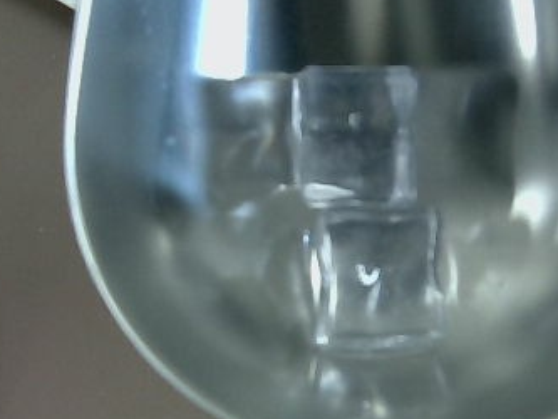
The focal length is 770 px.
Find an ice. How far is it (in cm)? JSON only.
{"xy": [374, 285], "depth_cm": 10.4}
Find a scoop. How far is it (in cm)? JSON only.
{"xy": [399, 114], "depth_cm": 11.1}
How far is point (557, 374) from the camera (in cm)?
10.4
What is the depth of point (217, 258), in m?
0.106
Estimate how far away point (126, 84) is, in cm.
10.3
